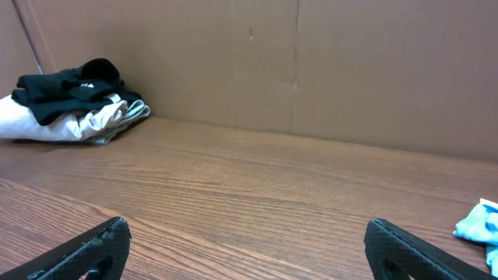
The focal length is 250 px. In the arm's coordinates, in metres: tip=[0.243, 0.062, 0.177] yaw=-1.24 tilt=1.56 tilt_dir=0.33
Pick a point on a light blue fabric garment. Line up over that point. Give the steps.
Light blue fabric garment: at (478, 226)
Spot straight below the gripper: below the image
Offset right in the image ≈ 0.294 m
Offset up in the image ≈ 0.173 m
Image right, in the arm's axes = (cos(yaw), sin(yaw)) = (cos(-1.24), sin(-1.24)) = (0.325, -0.946)
Image up, in the arm's axes = (-sin(yaw), cos(yaw)) = (0.946, 0.325)
Move = offset right · image right + offset up · image up = 0.294 · (0.325, -0.946) + 0.173 · (0.946, 0.325) = (0.259, -0.222) m
Goal = tip + move = (0.243, 0.062) + (0.259, -0.222) = (0.502, -0.160) m
Length of the move = √(0.259² + (-0.222)²) = 0.341 m
Lined up to begin with (within 0.02 m)? 0.341 ≥ 0.02, so no
